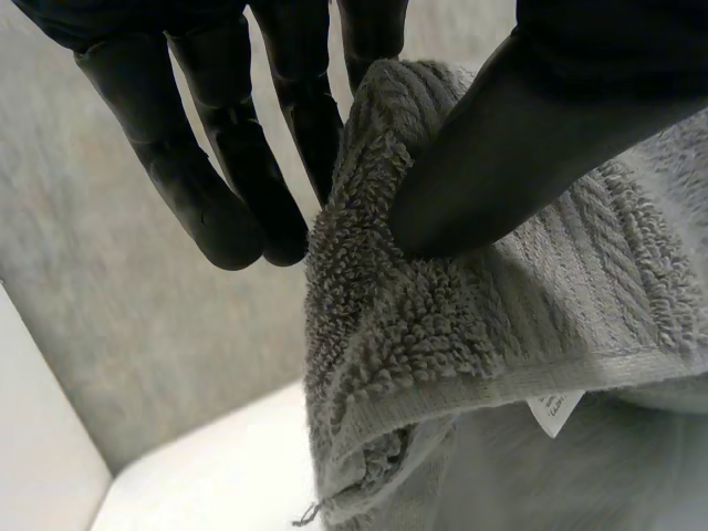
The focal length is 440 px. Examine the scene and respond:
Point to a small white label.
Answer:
[553,407]

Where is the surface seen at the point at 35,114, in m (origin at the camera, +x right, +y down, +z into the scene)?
(-0.411, -0.199, 0.554)

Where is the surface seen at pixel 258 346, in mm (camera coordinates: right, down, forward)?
(-149, 120, 670)

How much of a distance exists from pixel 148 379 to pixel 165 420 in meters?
0.068

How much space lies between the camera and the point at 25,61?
54.3 cm

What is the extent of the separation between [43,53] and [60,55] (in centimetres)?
1.8

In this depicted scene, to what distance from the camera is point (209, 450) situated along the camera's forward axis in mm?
576

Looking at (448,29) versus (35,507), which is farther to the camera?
(448,29)

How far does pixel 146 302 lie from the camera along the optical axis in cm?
62.2

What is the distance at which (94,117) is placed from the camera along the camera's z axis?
0.572 meters

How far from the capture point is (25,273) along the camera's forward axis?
578 mm

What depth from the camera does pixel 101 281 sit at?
0.603m

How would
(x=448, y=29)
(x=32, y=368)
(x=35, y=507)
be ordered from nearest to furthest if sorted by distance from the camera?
1. (x=35, y=507)
2. (x=32, y=368)
3. (x=448, y=29)

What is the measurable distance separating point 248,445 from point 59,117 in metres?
0.491

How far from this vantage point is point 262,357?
2.210 ft

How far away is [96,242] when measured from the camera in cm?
59.5

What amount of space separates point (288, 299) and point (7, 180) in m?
0.400

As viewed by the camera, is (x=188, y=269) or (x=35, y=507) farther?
(x=188, y=269)
